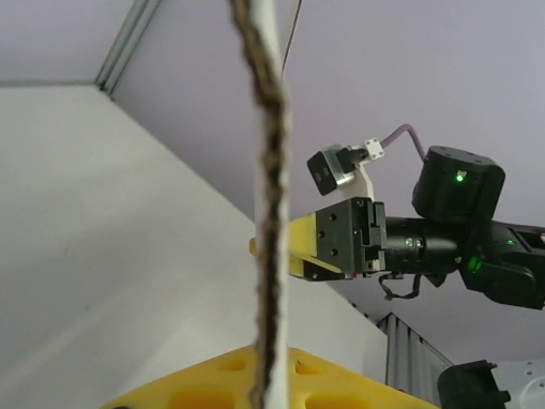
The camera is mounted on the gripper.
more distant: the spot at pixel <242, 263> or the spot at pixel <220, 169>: The spot at pixel <220, 169>.
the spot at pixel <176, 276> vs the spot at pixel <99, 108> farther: The spot at pixel <99, 108>.
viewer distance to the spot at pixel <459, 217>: 35.4 cm.
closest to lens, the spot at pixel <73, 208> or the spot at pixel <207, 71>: The spot at pixel <73, 208>.
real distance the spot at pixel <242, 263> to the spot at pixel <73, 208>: 25.2 cm.
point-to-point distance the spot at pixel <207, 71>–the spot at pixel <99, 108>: 19.9 cm.
